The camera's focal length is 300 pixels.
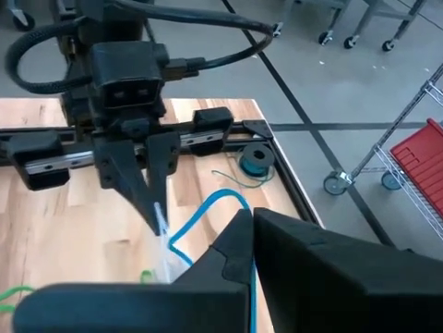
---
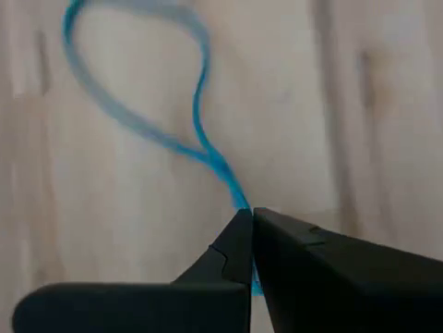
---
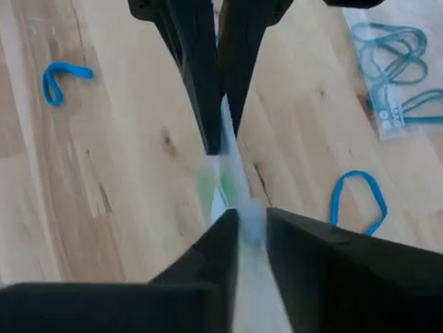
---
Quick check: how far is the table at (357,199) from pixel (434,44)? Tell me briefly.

17.5 centimeters

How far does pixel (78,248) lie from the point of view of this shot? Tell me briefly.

25.6 centimeters or so.

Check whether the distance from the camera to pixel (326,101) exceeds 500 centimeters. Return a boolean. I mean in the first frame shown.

False

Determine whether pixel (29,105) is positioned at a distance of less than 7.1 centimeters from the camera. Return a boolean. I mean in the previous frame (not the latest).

False

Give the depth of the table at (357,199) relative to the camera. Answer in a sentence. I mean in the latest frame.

The depth is 25.9 centimeters.

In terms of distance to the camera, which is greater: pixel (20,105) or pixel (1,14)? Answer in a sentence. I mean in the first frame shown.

Pixel (1,14), it's more distant.

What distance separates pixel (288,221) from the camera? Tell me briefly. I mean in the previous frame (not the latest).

9.2 centimeters, roughly.

